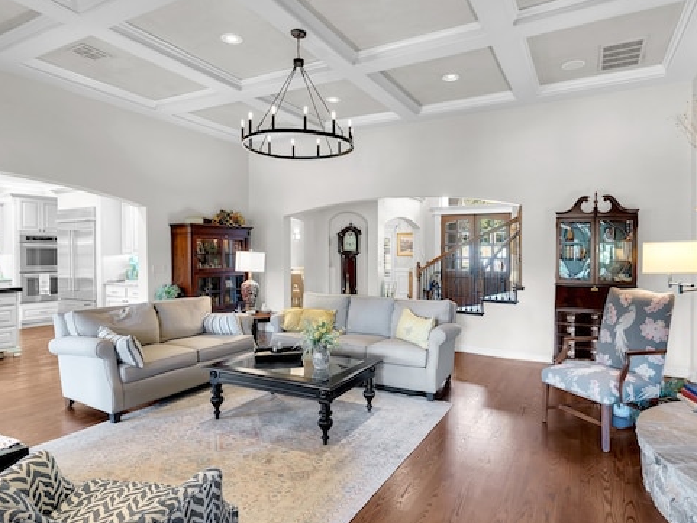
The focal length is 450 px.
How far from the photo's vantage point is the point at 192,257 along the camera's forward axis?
273 inches

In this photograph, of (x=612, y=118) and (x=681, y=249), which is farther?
(x=612, y=118)

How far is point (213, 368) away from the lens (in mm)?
3992

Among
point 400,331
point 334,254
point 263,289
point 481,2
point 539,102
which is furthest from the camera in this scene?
point 334,254

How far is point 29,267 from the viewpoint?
9229 mm

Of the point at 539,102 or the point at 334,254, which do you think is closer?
the point at 539,102

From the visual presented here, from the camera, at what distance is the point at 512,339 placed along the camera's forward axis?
6.25 metres

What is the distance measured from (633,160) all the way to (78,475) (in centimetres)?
639

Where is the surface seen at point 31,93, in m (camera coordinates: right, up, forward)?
(-3.65, 1.93, 5.37)

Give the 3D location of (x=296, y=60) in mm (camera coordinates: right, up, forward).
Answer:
(-481, 1875, 4280)

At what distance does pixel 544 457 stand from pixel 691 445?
942 mm

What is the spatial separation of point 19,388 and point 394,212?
7.54 metres

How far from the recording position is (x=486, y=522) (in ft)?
7.97

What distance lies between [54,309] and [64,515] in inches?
373

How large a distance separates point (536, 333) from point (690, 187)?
2.50 m

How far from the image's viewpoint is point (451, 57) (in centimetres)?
473

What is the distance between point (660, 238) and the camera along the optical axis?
5346 millimetres

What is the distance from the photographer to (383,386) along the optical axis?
4.78m

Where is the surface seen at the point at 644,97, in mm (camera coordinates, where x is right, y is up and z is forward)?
(3570, 1970, 5385)

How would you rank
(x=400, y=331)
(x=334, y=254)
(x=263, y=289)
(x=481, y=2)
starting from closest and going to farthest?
(x=481, y=2) → (x=400, y=331) → (x=263, y=289) → (x=334, y=254)

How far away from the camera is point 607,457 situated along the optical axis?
3192 mm

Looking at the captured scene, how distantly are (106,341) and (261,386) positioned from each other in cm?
143

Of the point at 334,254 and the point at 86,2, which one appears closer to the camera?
the point at 86,2
